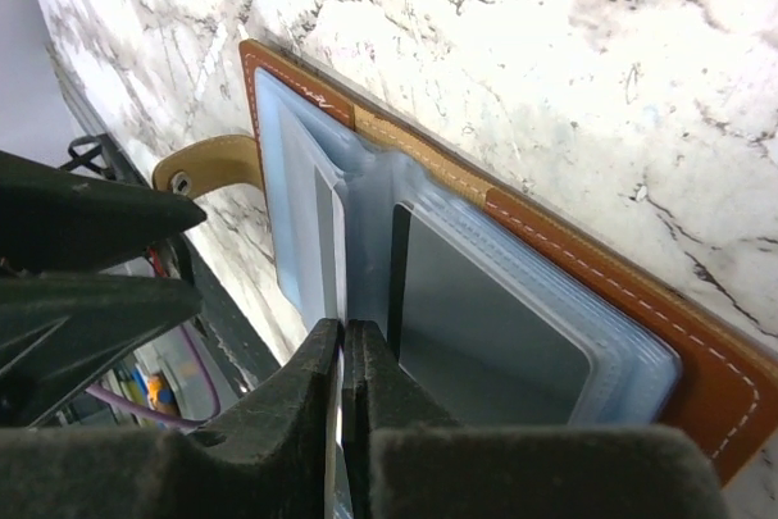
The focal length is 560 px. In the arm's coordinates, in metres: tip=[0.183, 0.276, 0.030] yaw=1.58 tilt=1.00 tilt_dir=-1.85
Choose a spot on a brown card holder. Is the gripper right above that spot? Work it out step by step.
Brown card holder: pixel (732, 403)
Where the gripper would land: (404, 301)
Gap right in the image ≈ 0.080 m
Gap up in the image ≈ 0.041 m (measured parallel to the ground, though from here the point appears below the landing spot)
Image right, in the arm's axes = (cos(yaw), sin(yaw)) = (cos(1.58), sin(1.58)) = (-0.009, 1.000)
Image up, in the arm's axes = (-sin(yaw), cos(yaw)) = (-1.000, -0.009)
Move = gap right × image right + gap up × image up = 0.080 × (-0.009, 1.000) + 0.041 × (-1.000, -0.009) = (-0.042, 0.080) m
New position = tip + move = (0.183, 0.276) + (-0.042, 0.080) = (0.141, 0.356) m
Length of the move = √((-0.042)² + 0.080²) = 0.090 m
Lined up (within 0.02 m)? 0.090 ≥ 0.02, so no
